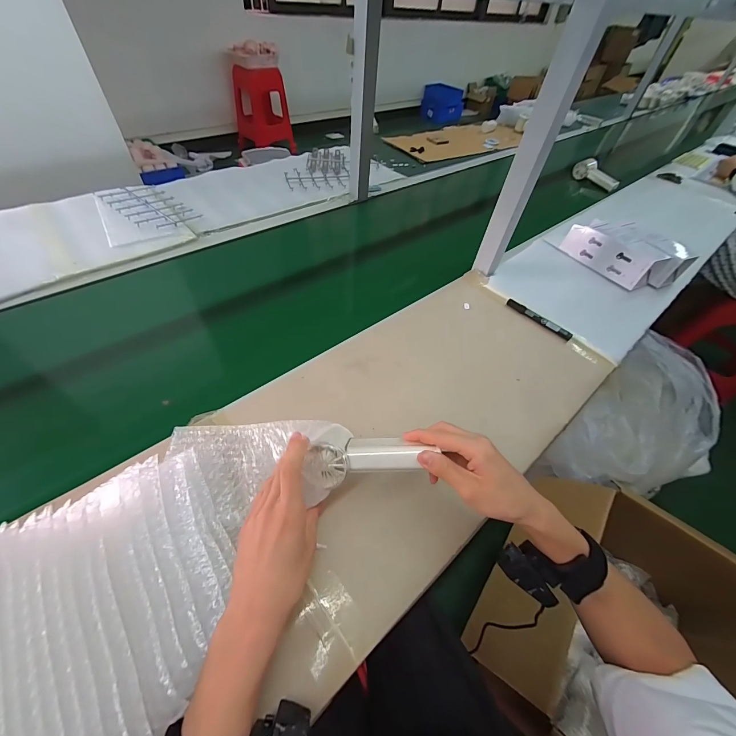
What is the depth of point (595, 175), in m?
1.076
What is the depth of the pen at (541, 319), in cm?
61.8
